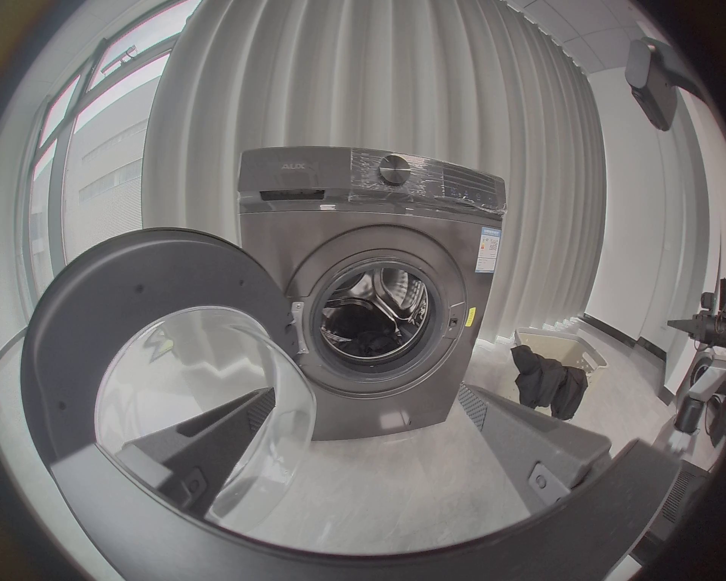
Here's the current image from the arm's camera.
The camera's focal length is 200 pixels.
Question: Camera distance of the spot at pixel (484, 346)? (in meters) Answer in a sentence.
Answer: From where the picture was taken, the spot at pixel (484, 346) is about 1.132 m away.

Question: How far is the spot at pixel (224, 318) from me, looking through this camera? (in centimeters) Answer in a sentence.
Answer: The spot at pixel (224, 318) is at a depth of 19.9 cm.

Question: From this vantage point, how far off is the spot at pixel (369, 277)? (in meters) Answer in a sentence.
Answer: The spot at pixel (369, 277) appears at a camera distance of 0.694 m.

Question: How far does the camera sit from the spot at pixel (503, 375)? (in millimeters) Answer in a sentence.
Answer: In this image, the depth of the spot at pixel (503, 375) is roughly 875 mm.

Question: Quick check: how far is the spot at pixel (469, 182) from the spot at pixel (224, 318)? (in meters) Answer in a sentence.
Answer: The Euclidean distance from the spot at pixel (469, 182) to the spot at pixel (224, 318) measures 0.497 m.

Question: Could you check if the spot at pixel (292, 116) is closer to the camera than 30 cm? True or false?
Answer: false

